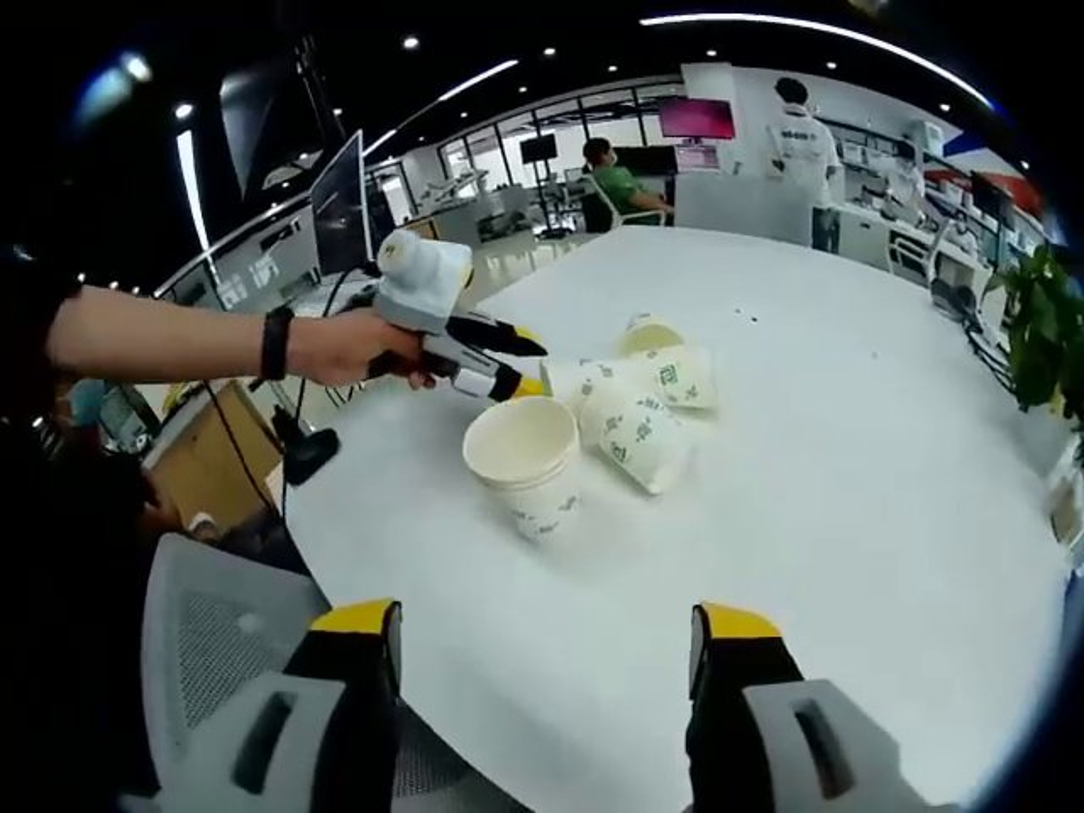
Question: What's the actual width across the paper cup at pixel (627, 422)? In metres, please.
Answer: 0.060 m wide.

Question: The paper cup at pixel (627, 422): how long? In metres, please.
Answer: 0.095 m end to end.

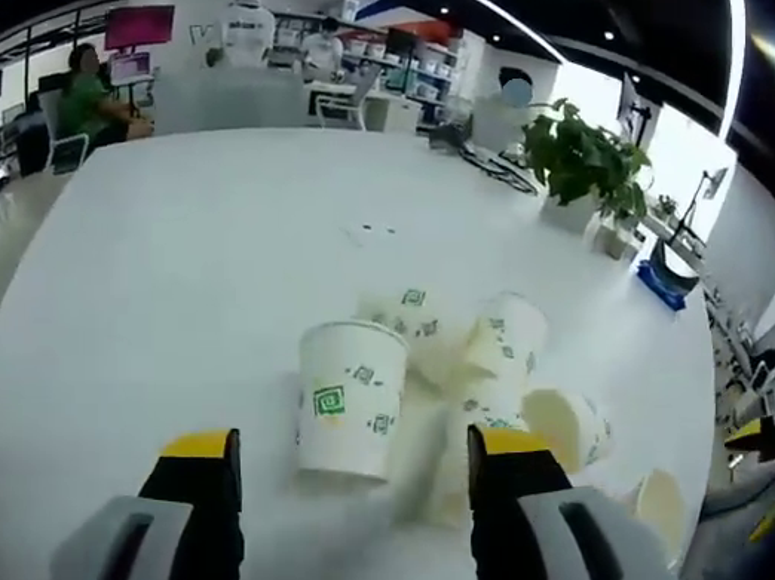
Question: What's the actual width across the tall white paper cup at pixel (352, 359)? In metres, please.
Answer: 0.052 m wide.

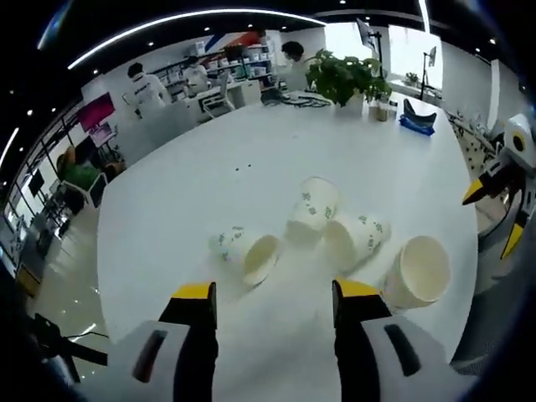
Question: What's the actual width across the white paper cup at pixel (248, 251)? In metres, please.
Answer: 0.057 m wide.

